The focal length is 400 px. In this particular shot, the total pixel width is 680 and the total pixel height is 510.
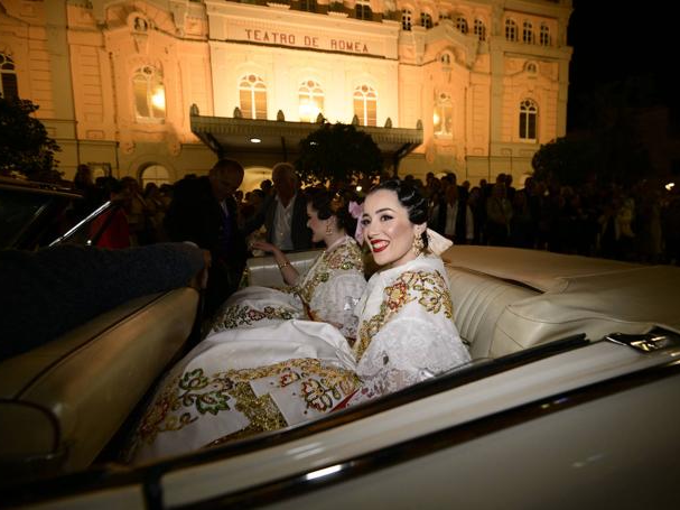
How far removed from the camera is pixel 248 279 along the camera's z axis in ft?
13.1

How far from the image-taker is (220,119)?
1473 centimetres

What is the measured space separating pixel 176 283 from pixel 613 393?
157 centimetres

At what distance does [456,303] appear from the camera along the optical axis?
7.01 feet

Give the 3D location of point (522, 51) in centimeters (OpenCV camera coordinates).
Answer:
(971, -1083, 2104)

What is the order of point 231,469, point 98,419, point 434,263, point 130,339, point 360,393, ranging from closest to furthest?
point 231,469, point 98,419, point 130,339, point 360,393, point 434,263

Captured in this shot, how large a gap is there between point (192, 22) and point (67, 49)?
475 cm

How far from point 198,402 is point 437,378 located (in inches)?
32.7

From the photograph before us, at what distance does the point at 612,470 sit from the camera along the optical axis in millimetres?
1074

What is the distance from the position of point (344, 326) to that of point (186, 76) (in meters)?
17.2

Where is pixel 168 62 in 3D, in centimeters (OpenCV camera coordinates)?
(-694, -782, 1641)

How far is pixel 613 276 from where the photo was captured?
5.47 ft

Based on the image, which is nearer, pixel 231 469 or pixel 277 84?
pixel 231 469

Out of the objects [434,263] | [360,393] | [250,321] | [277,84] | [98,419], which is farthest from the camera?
[277,84]

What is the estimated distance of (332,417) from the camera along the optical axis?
37.9 inches

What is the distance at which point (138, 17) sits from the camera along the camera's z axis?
52.2 feet

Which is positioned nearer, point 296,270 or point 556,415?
point 556,415

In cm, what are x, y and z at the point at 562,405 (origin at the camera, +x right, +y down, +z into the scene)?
(58, 39, 102)

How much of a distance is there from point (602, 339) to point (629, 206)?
8526 mm

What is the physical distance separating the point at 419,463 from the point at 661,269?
1.62m

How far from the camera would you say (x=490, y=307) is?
73.2 inches

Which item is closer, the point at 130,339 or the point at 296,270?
the point at 130,339

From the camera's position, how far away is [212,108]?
16.9 m
